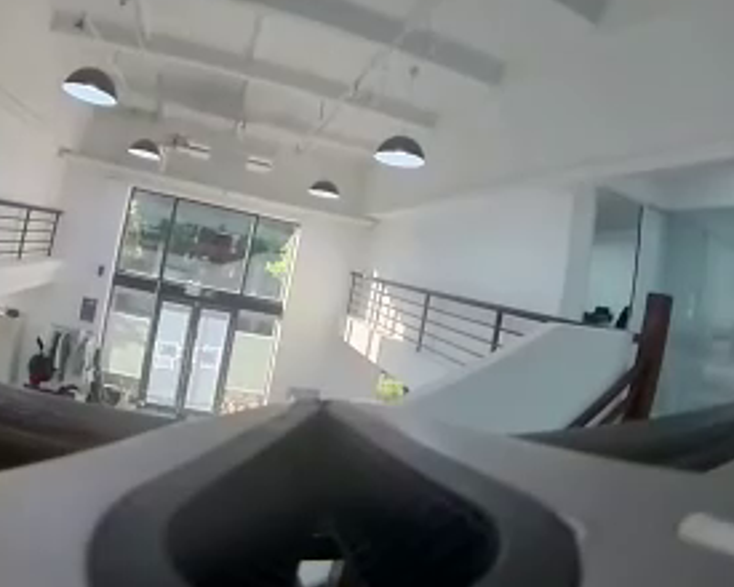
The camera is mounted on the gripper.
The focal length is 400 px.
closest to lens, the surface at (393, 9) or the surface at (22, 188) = The surface at (393, 9)
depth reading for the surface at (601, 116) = 2.81 m
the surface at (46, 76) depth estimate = 3.74 m
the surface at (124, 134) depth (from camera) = 5.45 m
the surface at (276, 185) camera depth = 6.31 m
